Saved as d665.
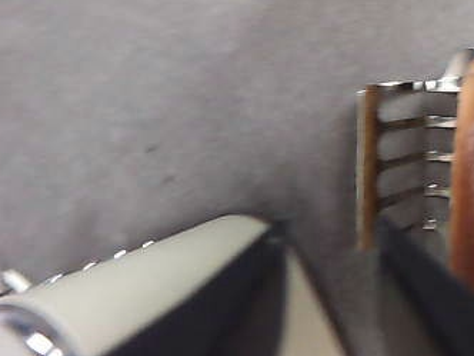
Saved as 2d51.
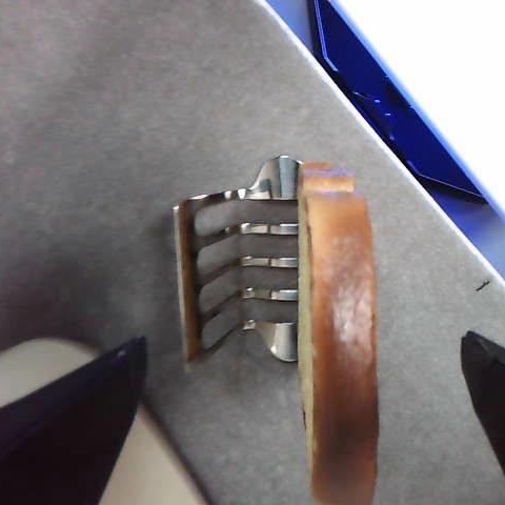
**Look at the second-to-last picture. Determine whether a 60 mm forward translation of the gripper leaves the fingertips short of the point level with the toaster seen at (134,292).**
yes

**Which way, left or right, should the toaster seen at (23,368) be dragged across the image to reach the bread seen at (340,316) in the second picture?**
right

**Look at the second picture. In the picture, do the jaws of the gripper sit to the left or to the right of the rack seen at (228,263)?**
right

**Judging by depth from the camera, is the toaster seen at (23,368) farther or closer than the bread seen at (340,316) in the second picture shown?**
farther

